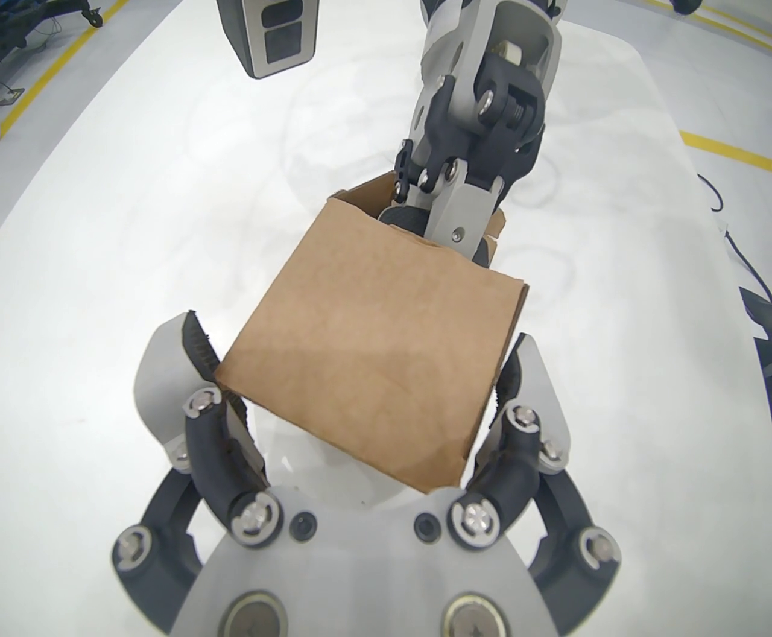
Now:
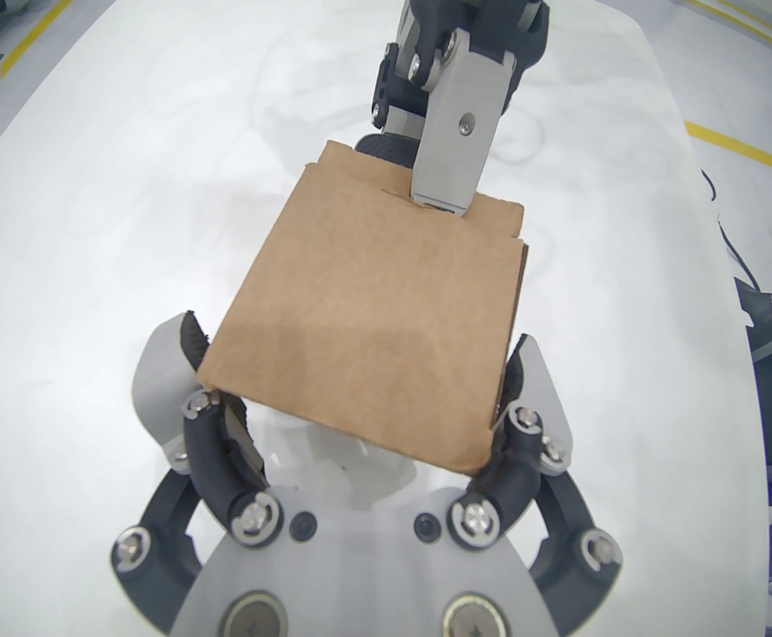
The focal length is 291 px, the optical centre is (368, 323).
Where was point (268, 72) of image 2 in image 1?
[298, 124]
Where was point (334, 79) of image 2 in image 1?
[357, 127]
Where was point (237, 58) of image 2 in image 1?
[271, 111]
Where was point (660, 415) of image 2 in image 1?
[675, 431]
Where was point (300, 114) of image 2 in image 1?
[329, 161]
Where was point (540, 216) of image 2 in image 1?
[551, 245]
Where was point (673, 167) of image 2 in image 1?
[680, 191]
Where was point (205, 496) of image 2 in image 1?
on the gripper
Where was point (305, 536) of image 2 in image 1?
on the gripper
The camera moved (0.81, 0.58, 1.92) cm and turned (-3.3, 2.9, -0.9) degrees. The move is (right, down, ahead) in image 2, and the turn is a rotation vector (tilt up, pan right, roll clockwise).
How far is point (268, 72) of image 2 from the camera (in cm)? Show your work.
Match in image 1: (298, 124)
Lens distortion: too large to triangulate
Depth: about 21.8 cm
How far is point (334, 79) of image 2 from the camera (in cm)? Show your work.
Match in image 1: (357, 127)
Lens distortion: too large to triangulate
Depth: about 22.2 cm
